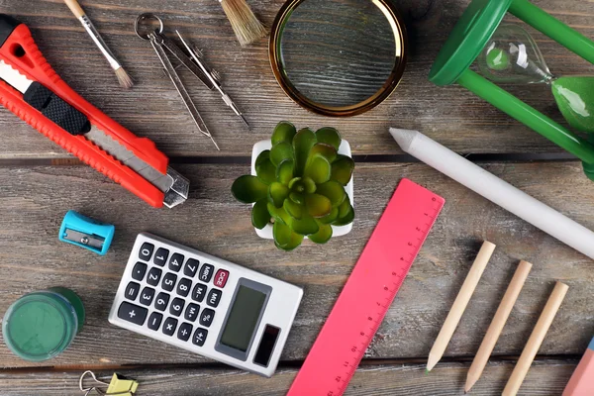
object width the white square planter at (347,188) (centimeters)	6.5
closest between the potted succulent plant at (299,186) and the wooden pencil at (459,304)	potted succulent plant
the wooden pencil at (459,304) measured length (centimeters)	8.7
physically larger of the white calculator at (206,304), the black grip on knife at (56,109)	white calculator
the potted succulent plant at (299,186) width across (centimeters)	6.1
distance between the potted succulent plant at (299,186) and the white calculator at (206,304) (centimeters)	11.9
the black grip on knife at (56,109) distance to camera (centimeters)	42.2
